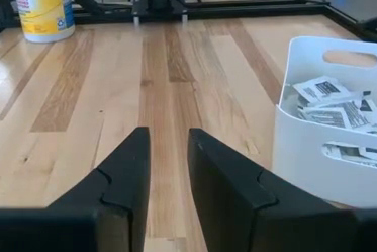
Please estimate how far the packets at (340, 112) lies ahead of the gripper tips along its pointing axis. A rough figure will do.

Around 23 centimeters

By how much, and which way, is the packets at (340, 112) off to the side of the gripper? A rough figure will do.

Right by 21 centimeters

